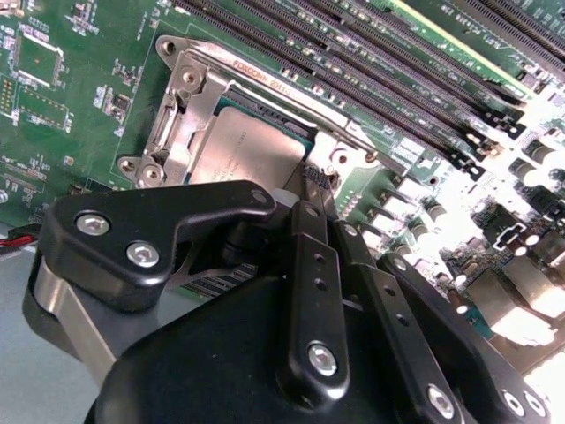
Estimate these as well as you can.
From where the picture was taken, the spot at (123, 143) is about 15.4 cm away.
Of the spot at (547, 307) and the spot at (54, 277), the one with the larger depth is the spot at (547, 307).
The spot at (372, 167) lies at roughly 15.6 cm from the camera.
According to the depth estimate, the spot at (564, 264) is 16.1 cm from the camera.
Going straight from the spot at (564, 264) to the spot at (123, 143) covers 21.0 cm.
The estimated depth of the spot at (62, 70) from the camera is 13.9 cm.
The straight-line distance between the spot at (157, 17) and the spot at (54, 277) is 10.3 cm.
